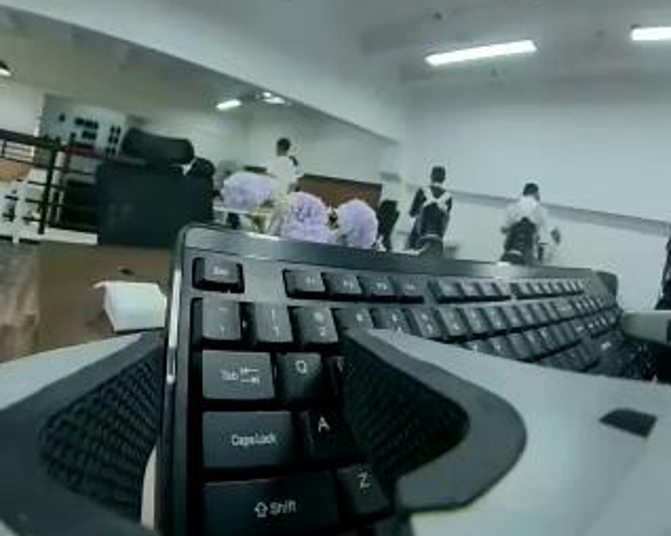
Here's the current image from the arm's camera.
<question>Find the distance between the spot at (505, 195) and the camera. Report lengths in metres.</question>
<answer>3.92</answer>
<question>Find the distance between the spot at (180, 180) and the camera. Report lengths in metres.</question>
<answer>1.28</answer>
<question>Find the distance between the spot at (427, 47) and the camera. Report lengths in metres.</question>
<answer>3.39</answer>
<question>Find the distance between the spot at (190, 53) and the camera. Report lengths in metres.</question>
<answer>2.26</answer>
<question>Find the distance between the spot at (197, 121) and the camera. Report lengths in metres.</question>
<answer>4.21</answer>
